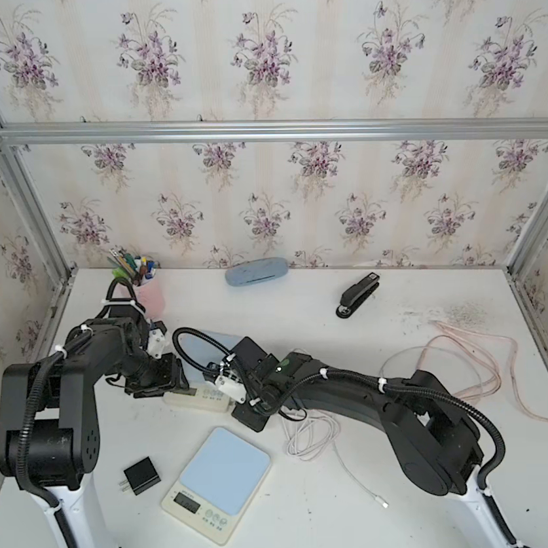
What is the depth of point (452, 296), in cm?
118.7
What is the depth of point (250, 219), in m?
1.16
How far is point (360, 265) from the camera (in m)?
1.25
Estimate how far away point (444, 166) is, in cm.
106.0
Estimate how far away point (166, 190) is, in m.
1.09
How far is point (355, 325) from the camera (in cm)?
112.1
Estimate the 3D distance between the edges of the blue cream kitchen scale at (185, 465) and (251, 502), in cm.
13.6
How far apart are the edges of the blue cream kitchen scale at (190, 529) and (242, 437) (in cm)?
17.8
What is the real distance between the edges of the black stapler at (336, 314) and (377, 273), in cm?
15.2
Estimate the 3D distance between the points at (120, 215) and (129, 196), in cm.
5.8
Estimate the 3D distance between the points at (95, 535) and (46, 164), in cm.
77.7
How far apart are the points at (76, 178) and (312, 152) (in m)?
0.52
